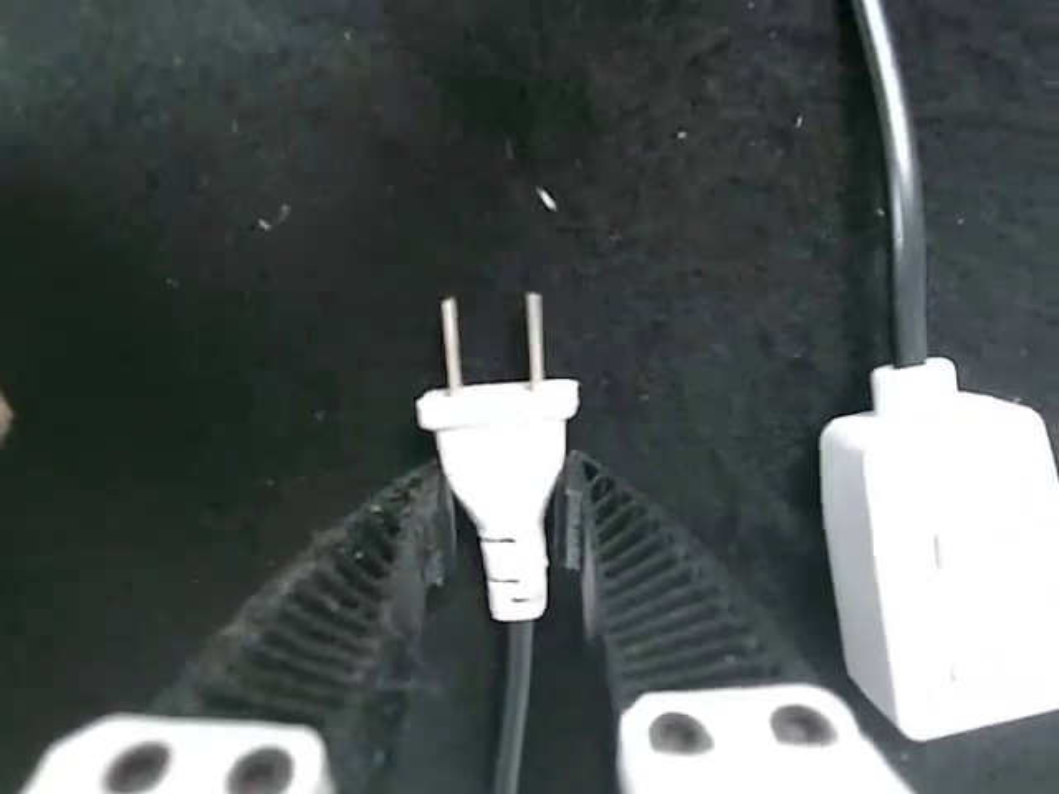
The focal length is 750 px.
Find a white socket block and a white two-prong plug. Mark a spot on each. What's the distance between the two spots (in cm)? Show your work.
White socket block: at (939, 483), depth ≈ 10.9 cm
White two-prong plug: at (498, 430), depth ≈ 11.6 cm
Offset across the image ≈ 6.4 cm
Depth offset = 11.6 - 10.9 = 0.7 cm
Straight-line distance = √(offset across the image² + depth offset²) = √(6.4² + 0.7²) = 6.4 cm
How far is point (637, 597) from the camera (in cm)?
9.5
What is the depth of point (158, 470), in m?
0.124
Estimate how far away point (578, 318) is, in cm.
12.2
